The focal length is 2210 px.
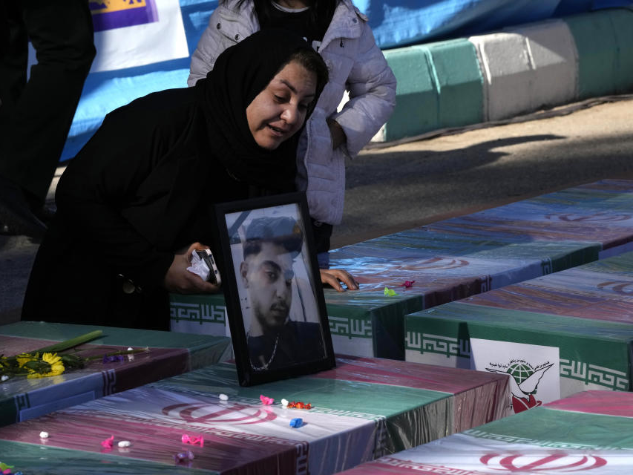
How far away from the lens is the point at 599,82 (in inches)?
765

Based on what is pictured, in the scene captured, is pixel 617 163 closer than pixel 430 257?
No

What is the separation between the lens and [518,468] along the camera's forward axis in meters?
2.97

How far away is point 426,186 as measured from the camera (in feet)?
44.1

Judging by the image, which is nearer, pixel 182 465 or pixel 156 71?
pixel 182 465

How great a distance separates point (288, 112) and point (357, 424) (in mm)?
2065

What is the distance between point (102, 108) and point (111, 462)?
441 inches

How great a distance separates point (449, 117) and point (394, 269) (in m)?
11.5

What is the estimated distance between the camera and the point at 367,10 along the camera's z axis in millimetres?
16041

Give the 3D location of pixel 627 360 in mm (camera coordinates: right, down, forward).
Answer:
(586, 231, 4172)

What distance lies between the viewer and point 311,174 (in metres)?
6.79

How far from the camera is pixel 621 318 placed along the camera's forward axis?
4.59m

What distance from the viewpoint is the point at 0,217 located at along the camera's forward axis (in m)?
10.7

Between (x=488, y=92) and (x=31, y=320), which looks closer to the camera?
(x=31, y=320)

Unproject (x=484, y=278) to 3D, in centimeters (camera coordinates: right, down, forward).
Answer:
(42, 10, 545)

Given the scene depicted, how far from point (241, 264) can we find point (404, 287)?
1.19 meters

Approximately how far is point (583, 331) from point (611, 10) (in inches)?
617

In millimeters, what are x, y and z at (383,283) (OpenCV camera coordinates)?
(165, 115, 5470)

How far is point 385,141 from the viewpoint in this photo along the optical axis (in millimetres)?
16413

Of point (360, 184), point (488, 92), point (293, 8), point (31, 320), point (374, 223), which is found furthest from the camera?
point (488, 92)

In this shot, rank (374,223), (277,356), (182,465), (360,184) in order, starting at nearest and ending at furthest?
(182,465)
(277,356)
(374,223)
(360,184)

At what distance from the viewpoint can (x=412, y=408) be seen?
3658 mm

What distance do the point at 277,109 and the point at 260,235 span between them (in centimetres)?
125
